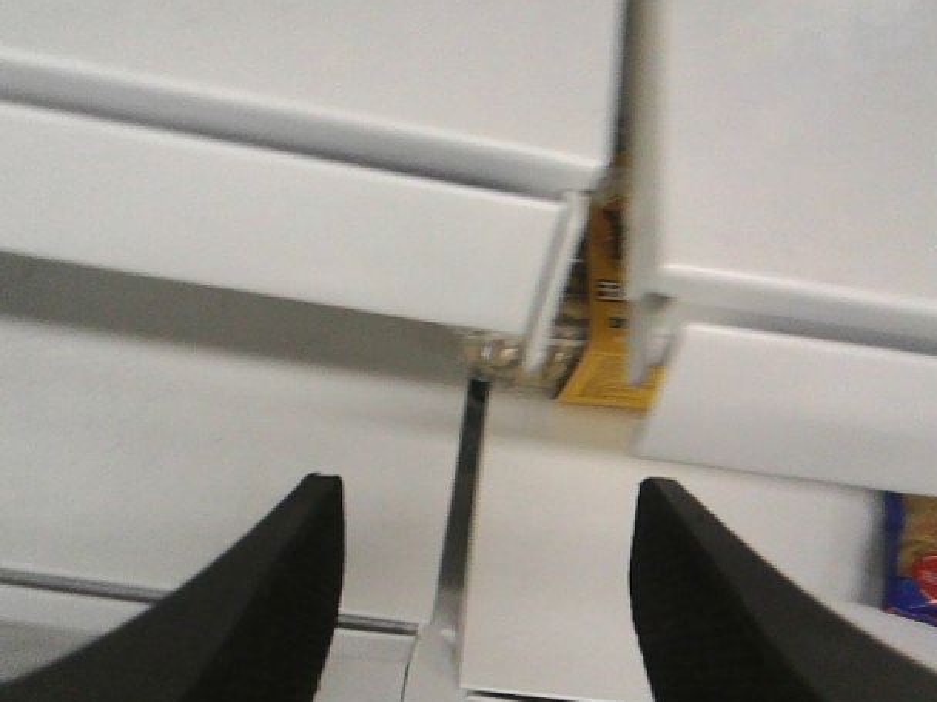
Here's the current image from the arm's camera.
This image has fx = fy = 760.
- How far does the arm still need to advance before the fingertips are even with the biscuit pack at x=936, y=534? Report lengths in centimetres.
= 24
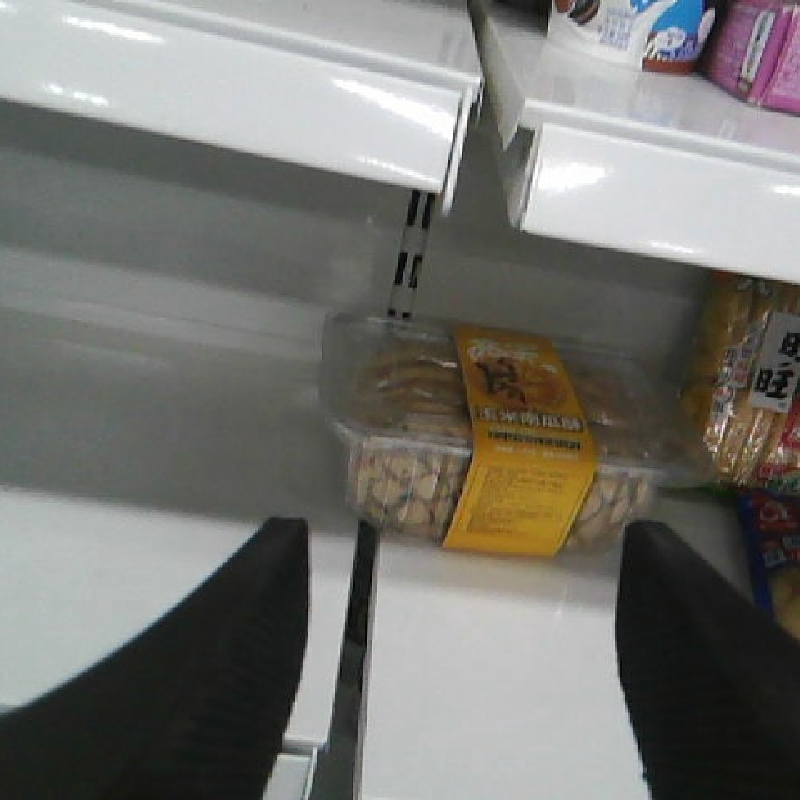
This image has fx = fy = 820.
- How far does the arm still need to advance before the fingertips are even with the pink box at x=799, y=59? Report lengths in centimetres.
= 22
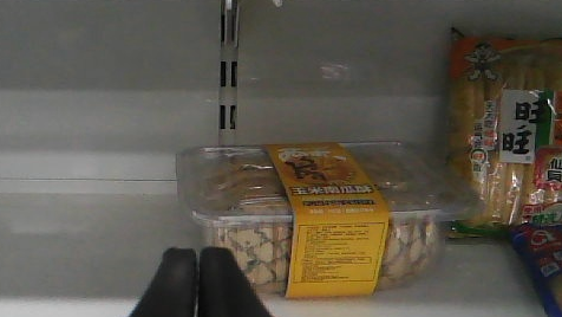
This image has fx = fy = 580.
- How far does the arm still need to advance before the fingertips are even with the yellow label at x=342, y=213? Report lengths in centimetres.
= 29
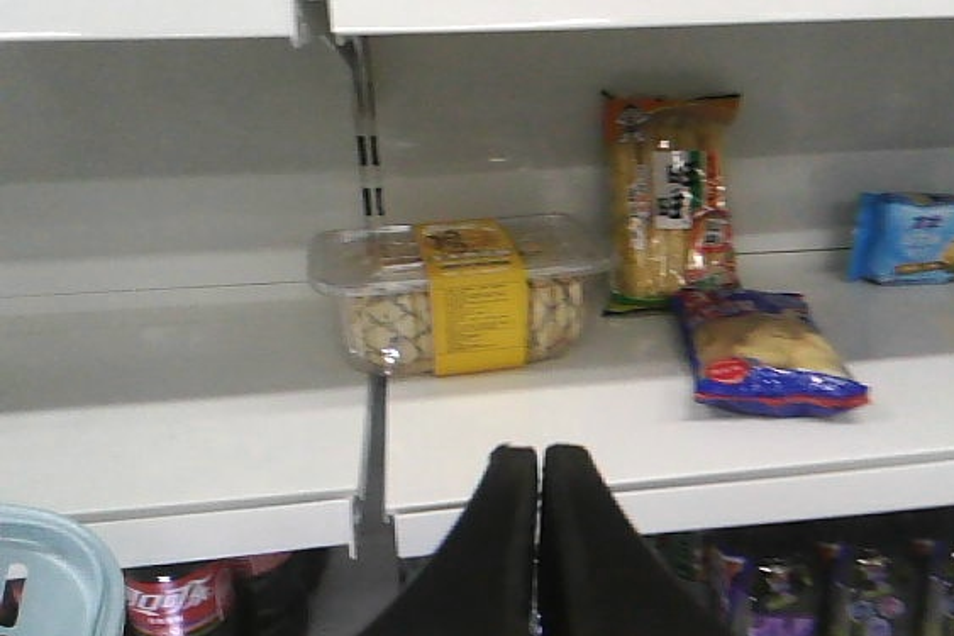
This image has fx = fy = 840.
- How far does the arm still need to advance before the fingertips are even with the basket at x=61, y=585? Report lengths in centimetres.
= 18
